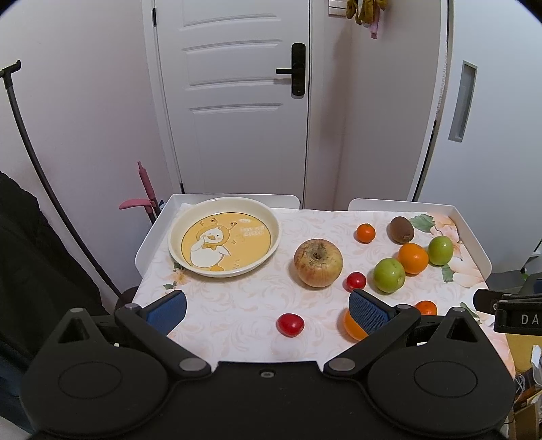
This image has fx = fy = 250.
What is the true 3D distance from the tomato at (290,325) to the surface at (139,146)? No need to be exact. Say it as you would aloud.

one hundred fourteen centimetres

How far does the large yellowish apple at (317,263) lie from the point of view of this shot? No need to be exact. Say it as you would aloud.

thirty-four centimetres

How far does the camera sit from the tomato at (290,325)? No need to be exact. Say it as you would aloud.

thirty-one centimetres

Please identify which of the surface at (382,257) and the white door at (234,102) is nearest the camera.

the surface at (382,257)

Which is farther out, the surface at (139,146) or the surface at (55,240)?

the surface at (139,146)

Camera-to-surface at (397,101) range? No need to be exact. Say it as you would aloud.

fifty-five centimetres

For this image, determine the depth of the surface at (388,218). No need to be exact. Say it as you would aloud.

forty-nine centimetres

